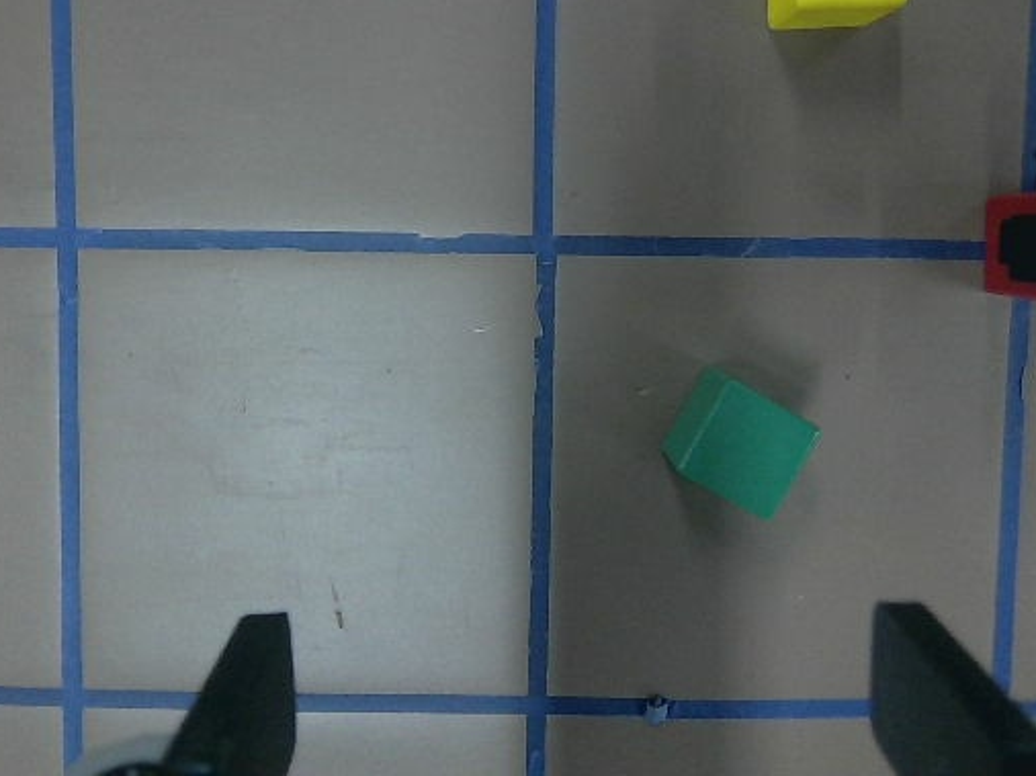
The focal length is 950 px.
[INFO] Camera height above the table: 47.4 cm
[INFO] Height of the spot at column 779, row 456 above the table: 5.2 cm
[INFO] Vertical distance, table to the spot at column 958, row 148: 0.0 cm
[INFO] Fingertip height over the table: 31.8 cm
